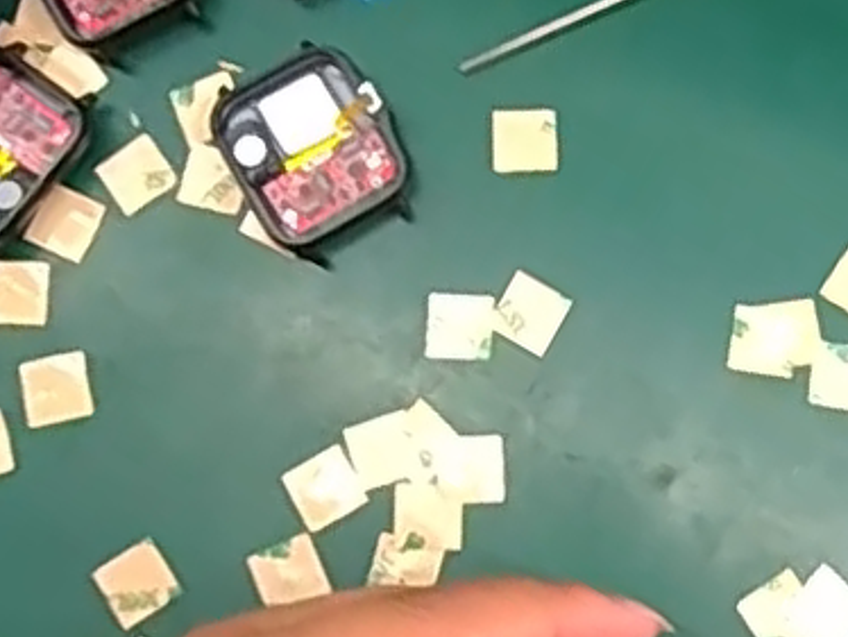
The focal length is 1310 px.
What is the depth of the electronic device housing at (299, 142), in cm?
31.3
